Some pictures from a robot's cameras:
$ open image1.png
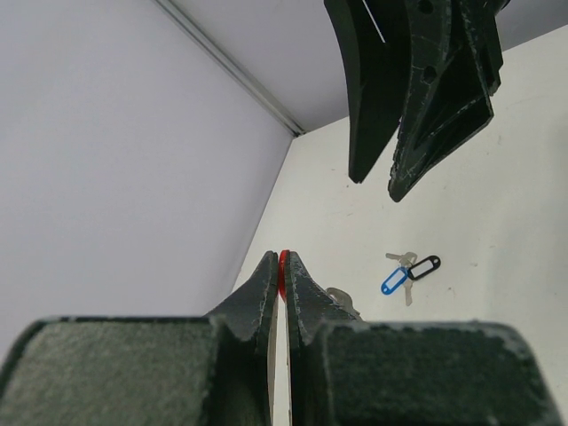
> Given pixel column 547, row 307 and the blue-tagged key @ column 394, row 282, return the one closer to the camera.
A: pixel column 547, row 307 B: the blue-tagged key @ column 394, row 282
A
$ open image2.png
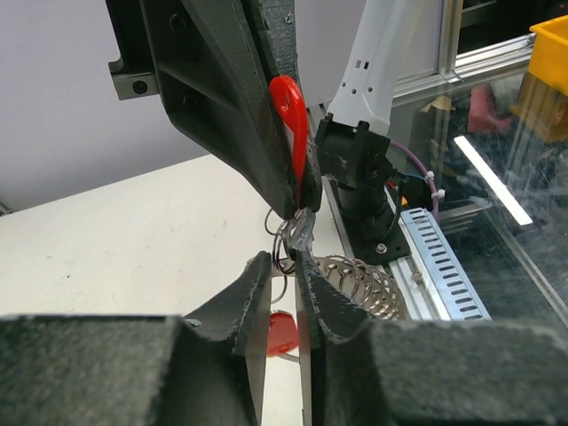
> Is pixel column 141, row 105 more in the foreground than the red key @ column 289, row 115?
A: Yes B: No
B
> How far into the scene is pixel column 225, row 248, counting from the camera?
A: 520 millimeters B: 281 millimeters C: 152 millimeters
A
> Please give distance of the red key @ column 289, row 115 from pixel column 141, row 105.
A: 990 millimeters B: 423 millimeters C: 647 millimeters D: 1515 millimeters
C
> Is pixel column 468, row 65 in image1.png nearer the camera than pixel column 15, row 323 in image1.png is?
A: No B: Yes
B
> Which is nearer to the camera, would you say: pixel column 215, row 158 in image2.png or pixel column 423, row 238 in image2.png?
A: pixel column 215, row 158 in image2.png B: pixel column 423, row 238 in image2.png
B
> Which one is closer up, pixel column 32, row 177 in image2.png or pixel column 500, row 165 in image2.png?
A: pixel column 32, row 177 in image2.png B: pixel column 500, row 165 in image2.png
B
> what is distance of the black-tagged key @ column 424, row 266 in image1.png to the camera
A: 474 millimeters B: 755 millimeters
A
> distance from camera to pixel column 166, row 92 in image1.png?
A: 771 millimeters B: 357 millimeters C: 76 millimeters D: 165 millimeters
A
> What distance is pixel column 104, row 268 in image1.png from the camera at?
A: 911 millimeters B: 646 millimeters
B
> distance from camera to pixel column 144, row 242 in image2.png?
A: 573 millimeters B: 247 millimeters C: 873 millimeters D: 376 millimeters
A
